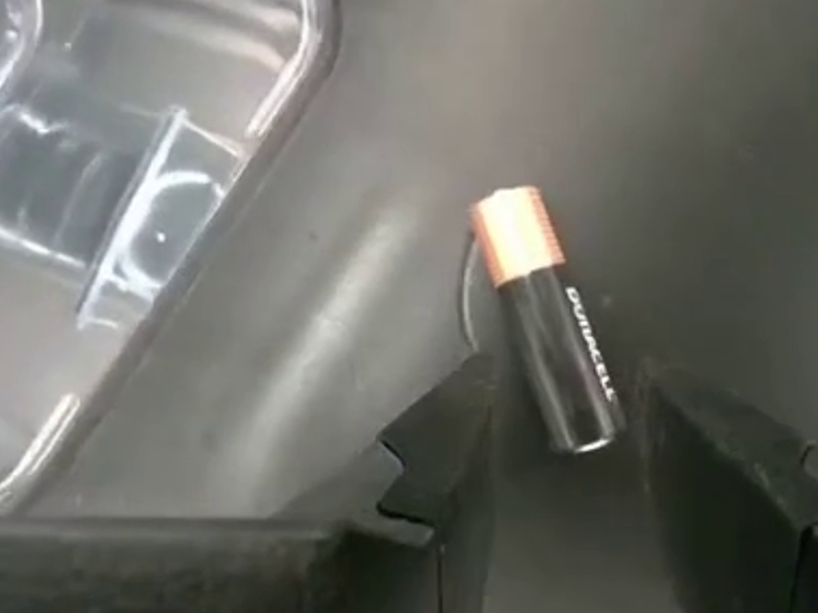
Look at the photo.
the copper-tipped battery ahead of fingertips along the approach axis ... 0.023 metres
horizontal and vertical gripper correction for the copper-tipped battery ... 0.003 metres left; 0.005 metres up
